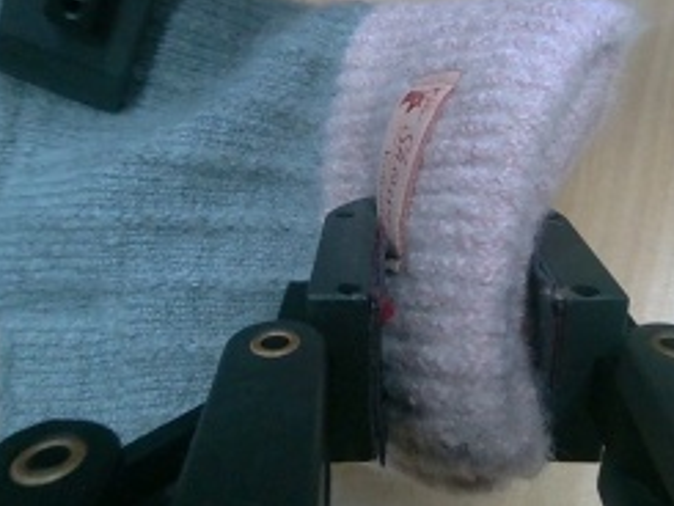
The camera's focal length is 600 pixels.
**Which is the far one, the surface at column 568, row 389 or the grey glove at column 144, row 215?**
grey glove at column 144, row 215

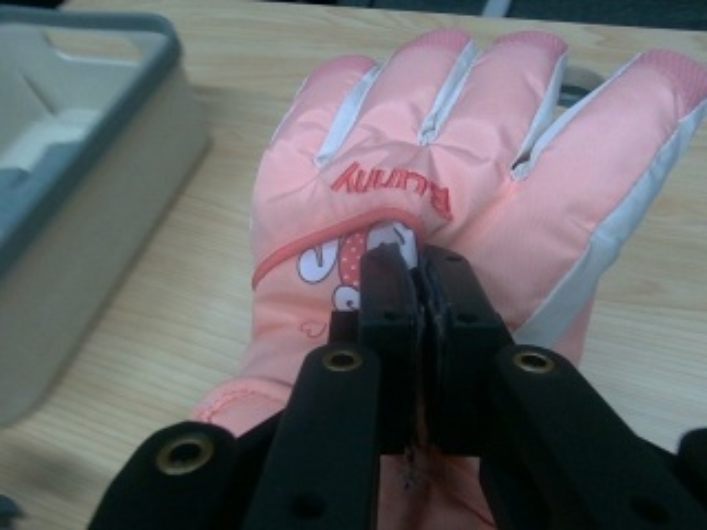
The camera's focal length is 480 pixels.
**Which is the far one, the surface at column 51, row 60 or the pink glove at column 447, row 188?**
surface at column 51, row 60

